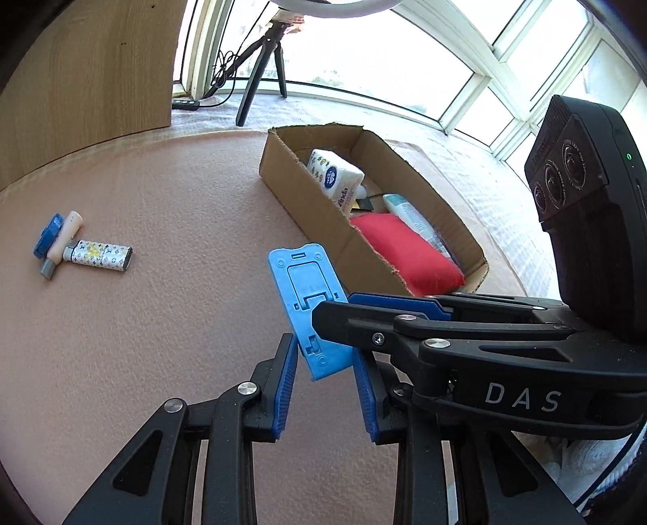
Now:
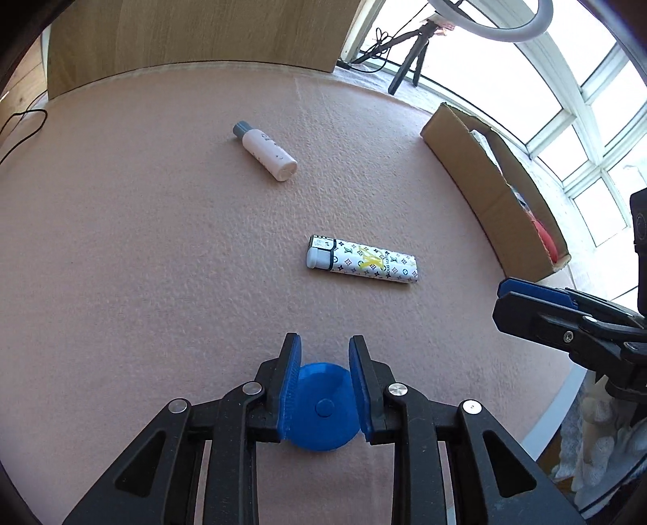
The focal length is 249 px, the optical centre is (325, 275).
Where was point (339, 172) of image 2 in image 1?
[137, 290]
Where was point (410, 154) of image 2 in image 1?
[234, 214]
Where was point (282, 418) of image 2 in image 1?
on the gripper
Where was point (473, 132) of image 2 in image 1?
[315, 154]
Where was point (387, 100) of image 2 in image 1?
[228, 139]
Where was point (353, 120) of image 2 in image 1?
[168, 196]
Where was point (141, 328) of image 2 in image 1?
out of view
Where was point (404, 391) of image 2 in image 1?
on the gripper
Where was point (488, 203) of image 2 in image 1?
[338, 249]
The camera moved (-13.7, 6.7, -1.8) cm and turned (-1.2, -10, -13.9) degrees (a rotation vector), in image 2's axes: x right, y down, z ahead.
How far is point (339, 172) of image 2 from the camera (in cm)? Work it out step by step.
In image 1: (137, 290)
Lens distortion: too large to triangulate
Depth by eye: about 20.9 cm
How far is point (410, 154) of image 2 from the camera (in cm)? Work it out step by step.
In image 1: (234, 214)
Lens distortion: too large to triangulate
Depth by eye: about 26.9 cm
